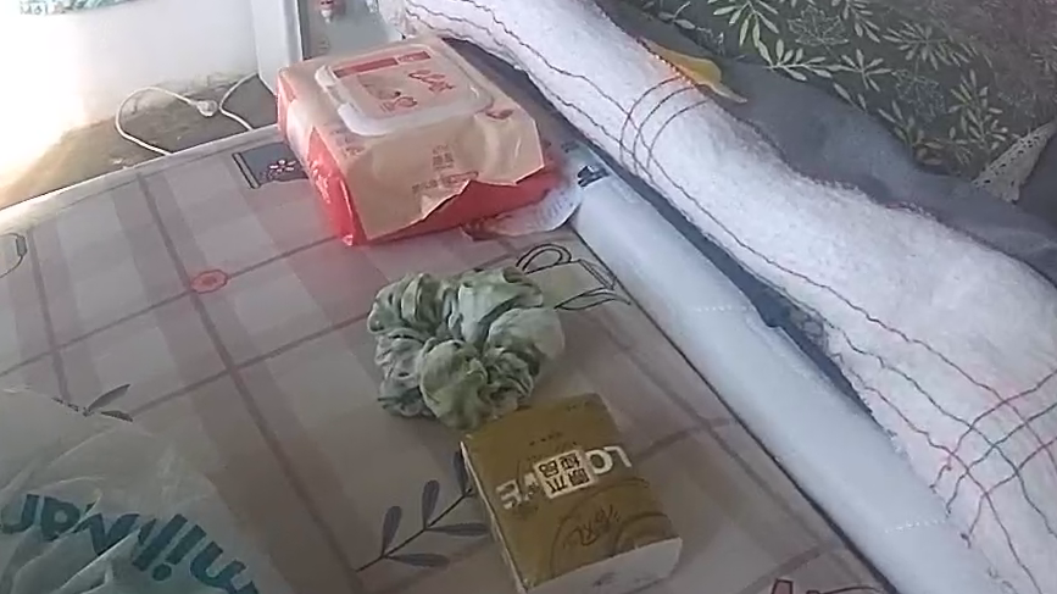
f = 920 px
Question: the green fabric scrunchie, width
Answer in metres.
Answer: 0.079 m.

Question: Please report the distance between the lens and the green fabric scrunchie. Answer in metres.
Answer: 0.369 m.

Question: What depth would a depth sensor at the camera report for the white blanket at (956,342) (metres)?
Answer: 0.335 m.

